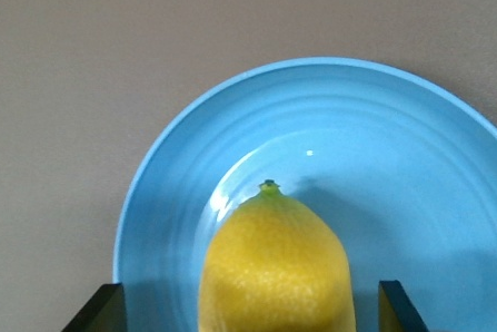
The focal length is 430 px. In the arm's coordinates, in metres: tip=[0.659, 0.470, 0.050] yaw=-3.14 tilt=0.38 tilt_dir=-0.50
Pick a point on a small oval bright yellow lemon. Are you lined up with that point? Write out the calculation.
Small oval bright yellow lemon: at (277, 315)
Going straight down, the gripper lands at: (253, 287)
Gap right in the picture ≈ 0.016 m
Gap up in the picture ≈ -0.003 m
Picture right, in the arm's axes = (cos(yaw), sin(yaw)) = (cos(-3.14), sin(-3.14)) = (-1.000, -0.002)
Picture up, in the arm's axes = (-sin(yaw), cos(yaw)) = (0.002, -1.000)
Move = gap right × picture right + gap up × picture up = 0.016 × (-1.000, -0.002) + (-0.003) × (0.002, -1.000) = (-0.016, 0.003) m
New position = tip + move = (0.659, 0.470) + (-0.016, 0.003) = (0.643, 0.473) m
Length of the move = √((-0.016)² + 0.003²) = 0.016 m
Lined up (within 0.02 m)? 0.016 < 0.02, so yes
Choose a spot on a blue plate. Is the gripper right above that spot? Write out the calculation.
Blue plate: at (433, 204)
Going straight down, the gripper lands at: (253, 287)
Gap right in the picture ≈ 0.066 m
Gap up in the picture ≈ 0.029 m
Picture right, in the arm's axes = (cos(yaw), sin(yaw)) = (cos(-3.14), sin(-3.14)) = (-1.000, -0.002)
Picture up, in the arm's axes = (-sin(yaw), cos(yaw)) = (0.002, -1.000)
Move = gap right × picture right + gap up × picture up = 0.066 × (-1.000, -0.002) + 0.029 × (0.002, -1.000) = (-0.066, -0.029) m
New position = tip + move = (0.659, 0.470) + (-0.066, -0.029) = (0.593, 0.441) m
Length of the move = √((-0.066)² + (-0.029)²) = 0.072 m
Lined up (within 0.02 m)? 0.072 ≥ 0.02, so no
